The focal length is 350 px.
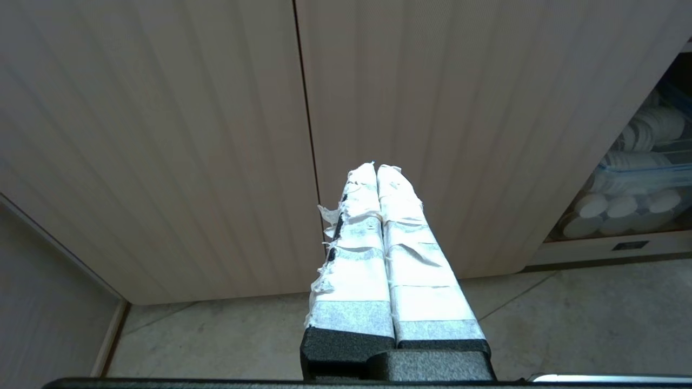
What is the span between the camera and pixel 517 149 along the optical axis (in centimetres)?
47.1

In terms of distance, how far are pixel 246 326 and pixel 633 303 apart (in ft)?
2.767

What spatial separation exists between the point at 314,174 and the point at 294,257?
0.700 ft

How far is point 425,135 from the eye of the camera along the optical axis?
438mm

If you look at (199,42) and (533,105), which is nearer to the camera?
(199,42)

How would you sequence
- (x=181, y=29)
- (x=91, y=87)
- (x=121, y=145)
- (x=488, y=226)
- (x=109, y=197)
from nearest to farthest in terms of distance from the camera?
1. (x=181, y=29)
2. (x=91, y=87)
3. (x=121, y=145)
4. (x=109, y=197)
5. (x=488, y=226)

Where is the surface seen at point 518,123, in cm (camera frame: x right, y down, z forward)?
(21.4, -9.3, 43.6)

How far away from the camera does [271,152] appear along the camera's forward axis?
43.4 cm

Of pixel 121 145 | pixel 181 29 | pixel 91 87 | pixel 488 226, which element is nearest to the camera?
pixel 181 29

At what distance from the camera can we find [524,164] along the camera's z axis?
495 mm

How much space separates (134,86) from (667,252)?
3.457 feet

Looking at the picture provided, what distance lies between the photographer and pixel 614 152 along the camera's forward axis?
25.80 inches

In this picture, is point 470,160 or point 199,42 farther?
point 470,160

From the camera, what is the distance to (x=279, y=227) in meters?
0.555

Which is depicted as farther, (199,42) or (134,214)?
(134,214)

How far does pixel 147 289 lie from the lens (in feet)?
2.235

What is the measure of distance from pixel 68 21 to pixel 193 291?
0.523 metres

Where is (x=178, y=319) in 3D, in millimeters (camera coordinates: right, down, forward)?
(-365, 262, 757)

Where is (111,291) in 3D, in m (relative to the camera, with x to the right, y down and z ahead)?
(-0.483, 0.190, 0.714)

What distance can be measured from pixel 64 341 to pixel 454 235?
28.22 inches

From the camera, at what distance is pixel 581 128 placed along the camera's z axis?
0.451m

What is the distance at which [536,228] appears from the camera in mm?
625
